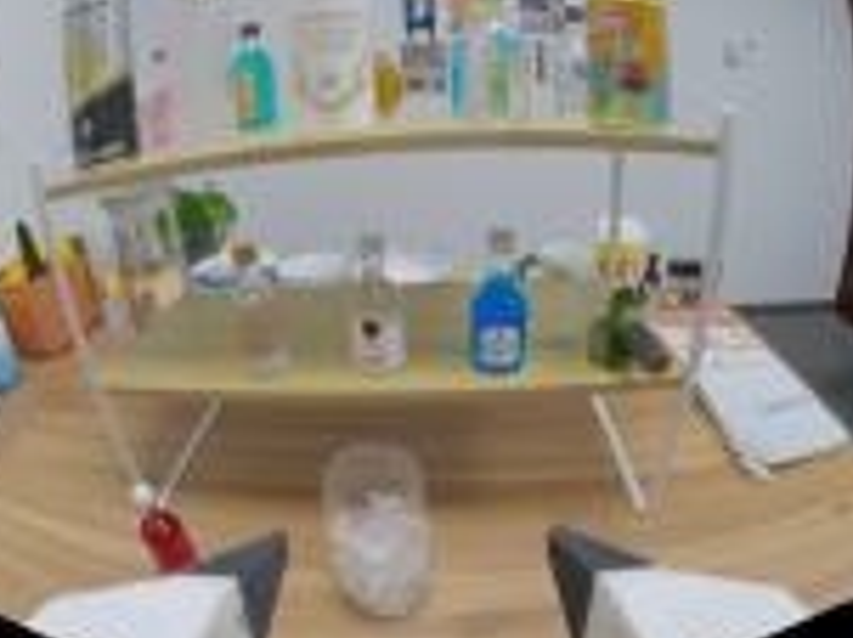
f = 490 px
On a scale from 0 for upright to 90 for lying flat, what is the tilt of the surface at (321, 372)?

90°

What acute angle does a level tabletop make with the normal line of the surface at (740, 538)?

90°

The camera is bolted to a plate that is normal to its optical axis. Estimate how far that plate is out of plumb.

26°

